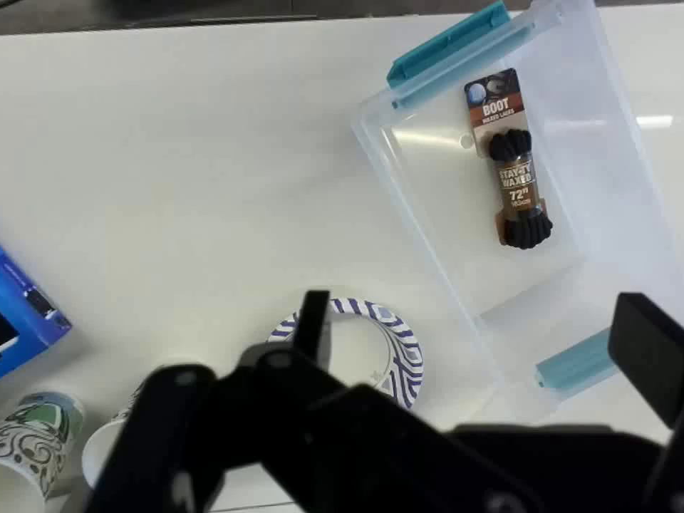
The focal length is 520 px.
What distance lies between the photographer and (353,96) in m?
0.428

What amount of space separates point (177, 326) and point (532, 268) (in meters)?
0.338

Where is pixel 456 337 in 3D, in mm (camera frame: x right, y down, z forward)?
(113, 80, 511)

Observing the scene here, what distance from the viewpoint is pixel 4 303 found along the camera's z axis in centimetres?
43.5

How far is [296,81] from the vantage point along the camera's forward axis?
423mm

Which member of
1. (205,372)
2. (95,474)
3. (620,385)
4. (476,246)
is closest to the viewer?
(205,372)

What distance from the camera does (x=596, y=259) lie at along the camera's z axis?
48.4 centimetres

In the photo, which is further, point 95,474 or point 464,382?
point 464,382

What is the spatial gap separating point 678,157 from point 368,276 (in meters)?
0.299

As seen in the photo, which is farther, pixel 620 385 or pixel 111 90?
pixel 620 385

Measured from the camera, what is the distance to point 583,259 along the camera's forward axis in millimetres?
483

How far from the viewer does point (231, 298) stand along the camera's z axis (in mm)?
488

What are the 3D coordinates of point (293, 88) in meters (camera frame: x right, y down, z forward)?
(-0.038, -0.136, 0.425)

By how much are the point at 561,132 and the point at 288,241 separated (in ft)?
0.841

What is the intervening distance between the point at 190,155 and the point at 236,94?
0.209 feet

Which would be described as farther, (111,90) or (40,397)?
(40,397)

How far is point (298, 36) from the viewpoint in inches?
16.22

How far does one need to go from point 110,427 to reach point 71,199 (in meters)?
0.191

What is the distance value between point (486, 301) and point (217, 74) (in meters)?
0.311

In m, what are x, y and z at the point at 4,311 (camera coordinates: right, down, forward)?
(-0.270, 0.044, 0.437)

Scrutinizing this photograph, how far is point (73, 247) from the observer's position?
46.7 cm

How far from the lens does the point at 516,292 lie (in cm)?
49.3

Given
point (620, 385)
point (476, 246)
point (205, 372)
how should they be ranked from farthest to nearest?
point (620, 385) > point (476, 246) > point (205, 372)
